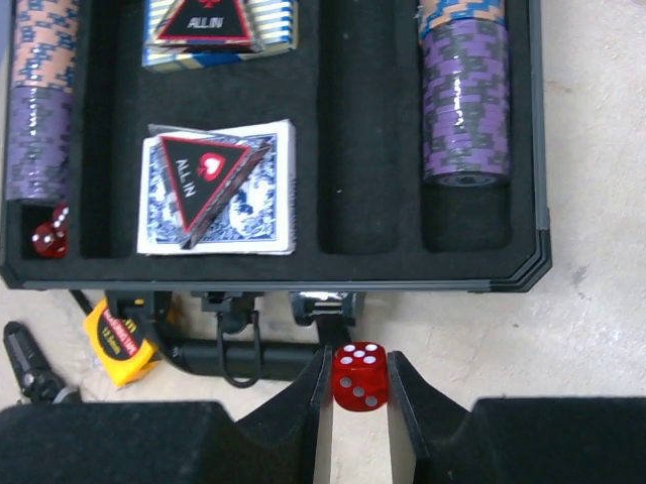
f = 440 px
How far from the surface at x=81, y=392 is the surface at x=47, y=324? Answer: The distance is about 6.1 centimetres.
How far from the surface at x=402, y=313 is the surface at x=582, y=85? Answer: The distance is about 16.2 centimetres.
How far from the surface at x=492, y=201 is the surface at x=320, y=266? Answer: The distance is about 8.9 centimetres.
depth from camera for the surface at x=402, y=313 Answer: That's 25.4 centimetres.
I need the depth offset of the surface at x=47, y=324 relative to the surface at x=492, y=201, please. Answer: Just about 15.2 centimetres.
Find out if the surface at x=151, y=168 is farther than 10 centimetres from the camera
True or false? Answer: True.
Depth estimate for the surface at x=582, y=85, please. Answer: 22.6 centimetres from the camera.
